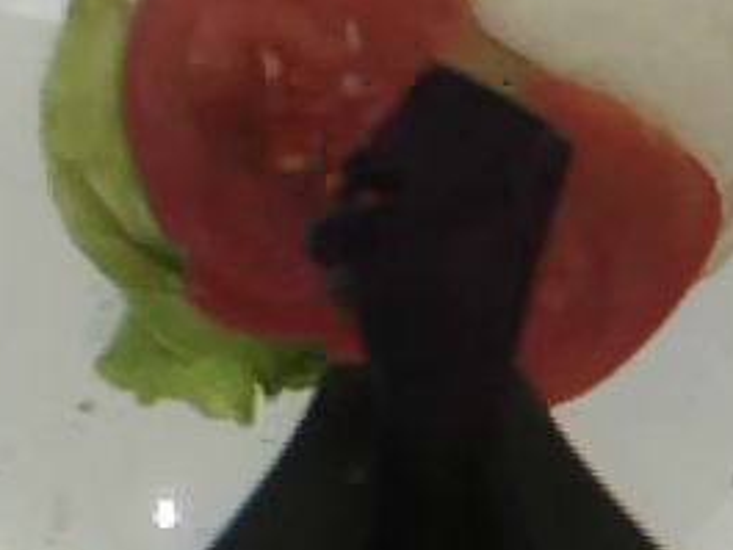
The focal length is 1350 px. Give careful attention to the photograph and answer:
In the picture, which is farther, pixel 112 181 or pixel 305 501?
pixel 112 181

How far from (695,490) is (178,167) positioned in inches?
4.68

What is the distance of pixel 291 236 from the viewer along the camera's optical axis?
0.581 ft

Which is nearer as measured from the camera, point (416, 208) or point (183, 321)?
point (416, 208)

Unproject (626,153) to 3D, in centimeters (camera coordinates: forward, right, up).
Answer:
(18.4, 3.6, 1.7)

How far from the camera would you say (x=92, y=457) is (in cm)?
23.1

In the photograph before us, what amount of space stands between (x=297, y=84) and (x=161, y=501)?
0.300 feet

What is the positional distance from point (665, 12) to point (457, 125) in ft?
0.273

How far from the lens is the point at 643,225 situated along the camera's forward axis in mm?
188

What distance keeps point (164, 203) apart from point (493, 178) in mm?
69

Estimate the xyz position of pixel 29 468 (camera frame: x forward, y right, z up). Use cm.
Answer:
(23.1, -5.6, -3.2)

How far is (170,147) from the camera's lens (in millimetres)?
174

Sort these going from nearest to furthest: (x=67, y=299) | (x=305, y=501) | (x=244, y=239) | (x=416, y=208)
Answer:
1. (x=305, y=501)
2. (x=416, y=208)
3. (x=244, y=239)
4. (x=67, y=299)

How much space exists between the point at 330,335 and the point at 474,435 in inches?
2.94

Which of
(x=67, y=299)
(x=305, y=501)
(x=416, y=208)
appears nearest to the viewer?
(x=305, y=501)

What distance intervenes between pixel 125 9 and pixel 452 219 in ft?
0.296

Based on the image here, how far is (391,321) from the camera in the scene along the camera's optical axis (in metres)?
0.115

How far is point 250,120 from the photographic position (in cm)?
17.5

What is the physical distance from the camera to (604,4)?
0.188 meters

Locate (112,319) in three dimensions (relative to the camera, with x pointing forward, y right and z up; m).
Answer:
(0.220, -0.041, -0.007)

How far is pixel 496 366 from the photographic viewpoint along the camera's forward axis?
0.374 feet

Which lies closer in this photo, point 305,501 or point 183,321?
point 305,501

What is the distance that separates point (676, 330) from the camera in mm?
228
